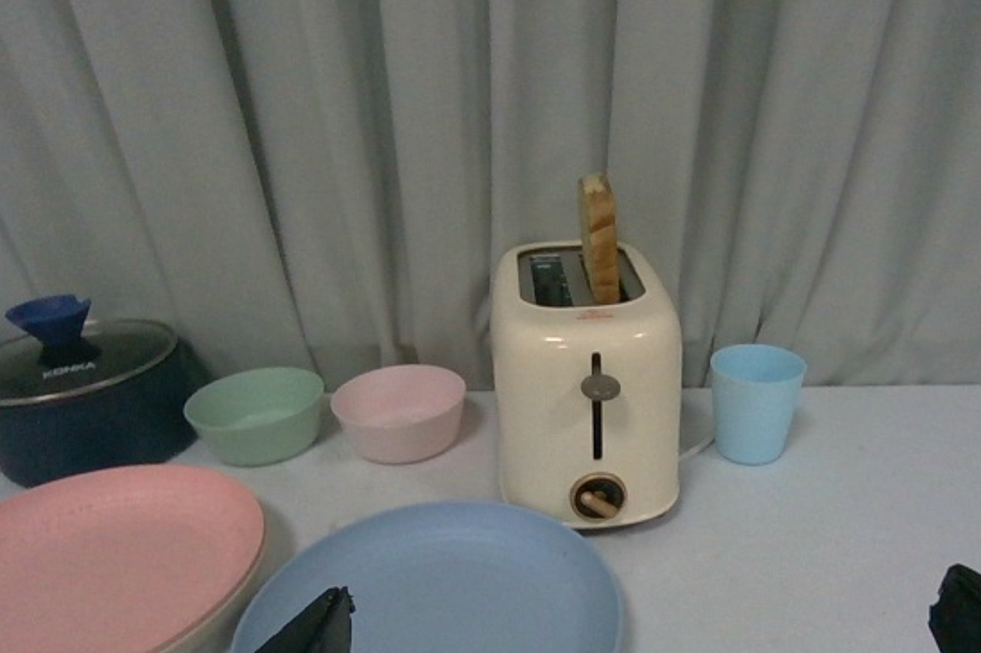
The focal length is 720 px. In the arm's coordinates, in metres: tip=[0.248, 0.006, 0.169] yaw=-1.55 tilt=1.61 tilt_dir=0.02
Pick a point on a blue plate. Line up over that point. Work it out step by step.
Blue plate: at (440, 628)
Where the gripper would land: below the image
Error right in the image: about -0.089 m
Error up in the image: about 0.258 m
Image right, in the arm's axes = (cos(yaw), sin(yaw)) = (cos(-1.55), sin(-1.55)) = (0.021, -1.000)
Image up, in the arm's axes = (-sin(yaw), cos(yaw)) = (1.000, 0.021)
Move = error right * image right + error up * image up = -0.089 * (0.021, -1.000) + 0.258 * (1.000, 0.021) = (0.256, 0.094) m
New position = tip + move = (0.248, 0.006) + (0.256, 0.094) = (0.504, 0.100) m
Length of the move = sqrt(0.256^2 + 0.094^2) = 0.273 m
Already lined up (within 0.02 m)? 0.273 >= 0.02, so no
